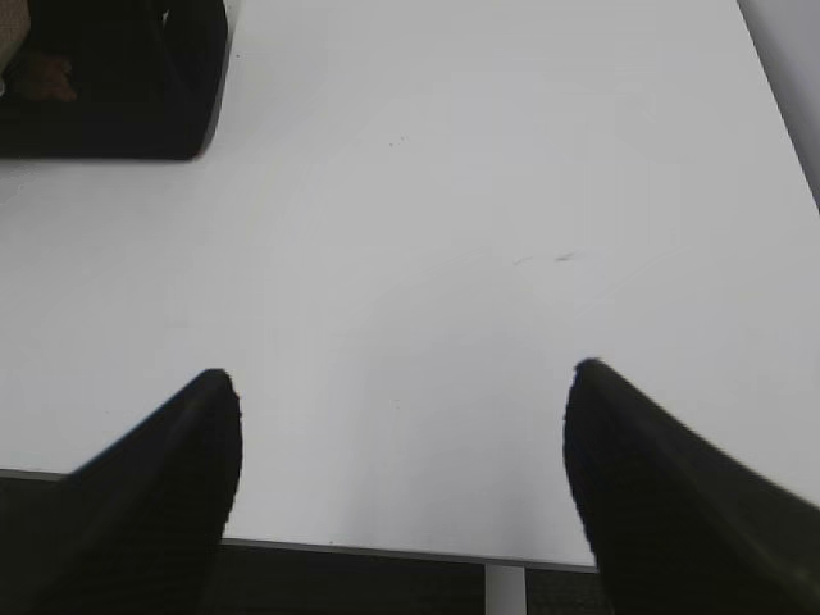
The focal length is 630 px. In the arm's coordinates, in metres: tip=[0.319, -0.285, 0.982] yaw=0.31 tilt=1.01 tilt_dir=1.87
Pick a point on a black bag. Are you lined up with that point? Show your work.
Black bag: at (115, 78)
Where the gripper would land if lowered straight down: (392, 583)
Gap right in the image ~ -0.172 m
Gap up in the image ~ 0.283 m
Image right, in the arm's axes = (cos(yaw), sin(yaw)) = (cos(0.31), sin(0.31)) = (0.952, 0.305)
Image up, in the arm's axes = (-sin(yaw), cos(yaw)) = (-0.305, 0.952)
Move = gap right * image right + gap up * image up = -0.172 * (0.952, 0.305) + 0.283 * (-0.305, 0.952) = (-0.250, 0.217) m
Target = tip + move = (0.319, -0.285) + (-0.250, 0.217) = (0.069, -0.068) m
Distance to move = sqrt((-0.250)**2 + 0.217**2) = 0.331 m
Lined up (within 0.02 m)? 0.331 >= 0.02, so no
